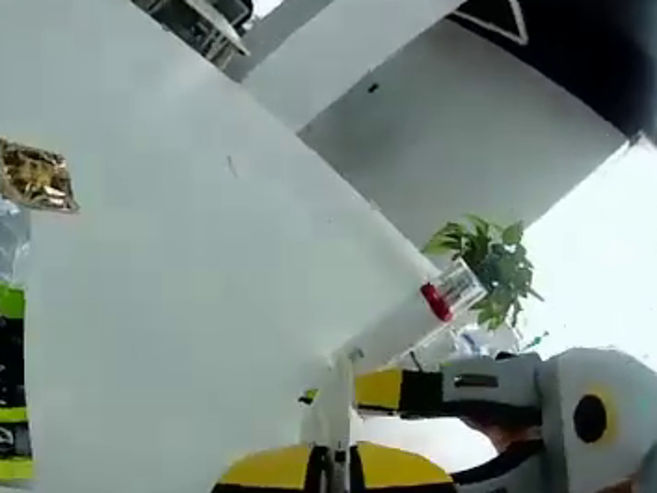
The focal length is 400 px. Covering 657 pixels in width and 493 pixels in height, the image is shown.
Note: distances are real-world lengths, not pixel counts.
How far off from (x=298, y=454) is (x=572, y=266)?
2.622 meters

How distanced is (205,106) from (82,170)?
1.350ft

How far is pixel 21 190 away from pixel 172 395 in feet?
0.517

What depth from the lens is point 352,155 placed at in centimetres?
334.1

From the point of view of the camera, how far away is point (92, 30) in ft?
1.393

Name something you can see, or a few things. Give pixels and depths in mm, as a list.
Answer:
- white table (179, 294): 264 mm

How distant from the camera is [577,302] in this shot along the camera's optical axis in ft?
6.901

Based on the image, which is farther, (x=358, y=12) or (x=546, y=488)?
(x=358, y=12)

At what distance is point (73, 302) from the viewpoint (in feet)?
0.590

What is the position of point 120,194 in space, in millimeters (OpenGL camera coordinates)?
(-165, 43, -278)

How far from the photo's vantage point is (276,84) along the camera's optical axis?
2702mm

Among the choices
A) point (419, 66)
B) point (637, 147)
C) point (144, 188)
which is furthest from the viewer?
point (419, 66)

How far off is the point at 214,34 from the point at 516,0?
7.845 ft

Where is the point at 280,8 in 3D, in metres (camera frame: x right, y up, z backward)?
(-0.389, 1.933, -2.739)

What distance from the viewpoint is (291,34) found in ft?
8.110

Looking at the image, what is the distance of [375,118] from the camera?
3347 millimetres

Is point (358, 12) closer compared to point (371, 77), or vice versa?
point (358, 12)

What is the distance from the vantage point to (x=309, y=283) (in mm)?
478
